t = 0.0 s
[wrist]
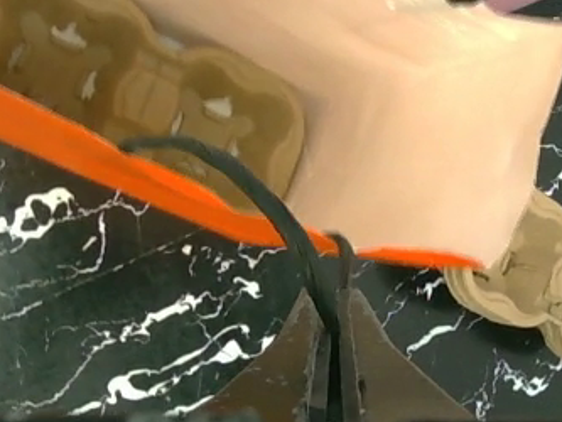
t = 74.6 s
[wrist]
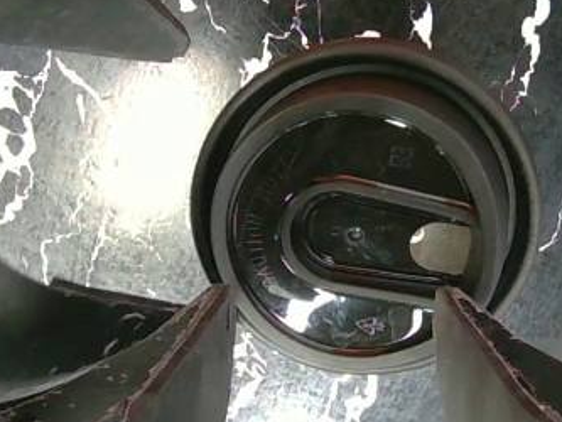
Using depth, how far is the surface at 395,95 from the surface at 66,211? About 8.0 inches, straight-line.
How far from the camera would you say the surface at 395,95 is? The camera is 5.6 inches from the surface at 395,95.
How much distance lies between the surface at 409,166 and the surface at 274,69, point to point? Looks like 1.6 inches.
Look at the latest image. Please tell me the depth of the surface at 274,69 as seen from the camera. Its depth is about 6.2 inches.
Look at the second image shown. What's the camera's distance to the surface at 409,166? Around 5.8 inches.
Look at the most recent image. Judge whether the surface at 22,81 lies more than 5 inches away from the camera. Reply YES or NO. YES
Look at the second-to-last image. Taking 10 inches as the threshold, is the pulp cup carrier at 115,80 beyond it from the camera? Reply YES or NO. YES
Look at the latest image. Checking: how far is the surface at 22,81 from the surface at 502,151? That's roughly 8.4 inches.
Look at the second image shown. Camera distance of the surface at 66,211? The camera is 11.9 inches from the surface at 66,211.
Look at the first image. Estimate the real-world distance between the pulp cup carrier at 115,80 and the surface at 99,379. The distance is about 7.9 inches.
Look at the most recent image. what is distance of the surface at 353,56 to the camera 6.0 inches from the camera.
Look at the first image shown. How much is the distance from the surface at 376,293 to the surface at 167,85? The distance is about 9.7 inches.
